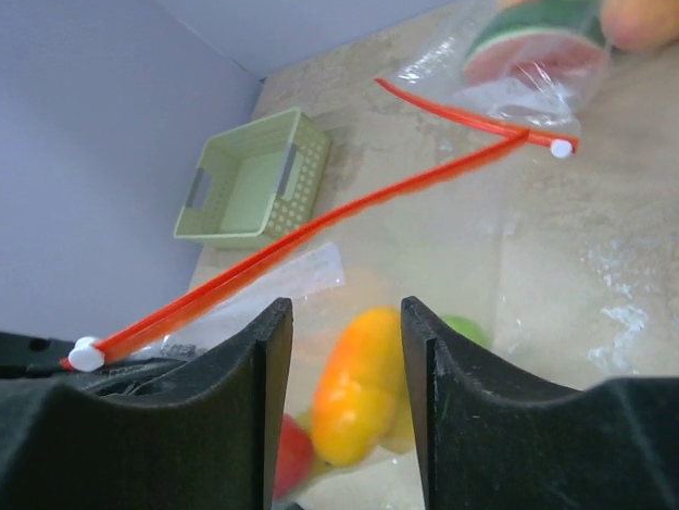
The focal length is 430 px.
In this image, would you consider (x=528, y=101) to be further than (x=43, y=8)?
No

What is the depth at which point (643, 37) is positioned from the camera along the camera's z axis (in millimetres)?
360

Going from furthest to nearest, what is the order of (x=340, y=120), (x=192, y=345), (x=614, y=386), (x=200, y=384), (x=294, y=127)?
(x=340, y=120)
(x=294, y=127)
(x=192, y=345)
(x=200, y=384)
(x=614, y=386)

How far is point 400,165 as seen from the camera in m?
0.570

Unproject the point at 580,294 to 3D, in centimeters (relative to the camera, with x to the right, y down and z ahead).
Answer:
(21.1, 3.4, 36.5)

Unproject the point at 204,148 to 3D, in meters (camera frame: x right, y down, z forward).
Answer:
(-0.261, -0.206, 0.831)

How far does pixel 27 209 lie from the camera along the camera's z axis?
70.9 centimetres

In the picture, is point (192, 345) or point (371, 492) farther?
point (371, 492)

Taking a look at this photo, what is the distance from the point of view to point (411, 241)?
0.515 meters

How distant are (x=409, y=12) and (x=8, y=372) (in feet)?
2.260

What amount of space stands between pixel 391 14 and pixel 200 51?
0.433m

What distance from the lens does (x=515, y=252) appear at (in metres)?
0.419

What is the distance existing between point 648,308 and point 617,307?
21 mm

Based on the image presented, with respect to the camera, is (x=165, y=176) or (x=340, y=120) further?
(x=165, y=176)

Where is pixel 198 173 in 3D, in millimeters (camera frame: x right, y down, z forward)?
(-270, -156, 822)

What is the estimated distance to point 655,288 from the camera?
32.8 centimetres

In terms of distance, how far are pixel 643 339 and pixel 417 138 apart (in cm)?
35.3

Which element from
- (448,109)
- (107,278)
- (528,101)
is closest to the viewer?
(528,101)

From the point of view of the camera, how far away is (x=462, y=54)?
464 millimetres

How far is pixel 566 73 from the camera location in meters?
0.367

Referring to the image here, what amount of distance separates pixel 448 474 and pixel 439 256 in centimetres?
42.4

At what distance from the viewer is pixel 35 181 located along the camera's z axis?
715 mm
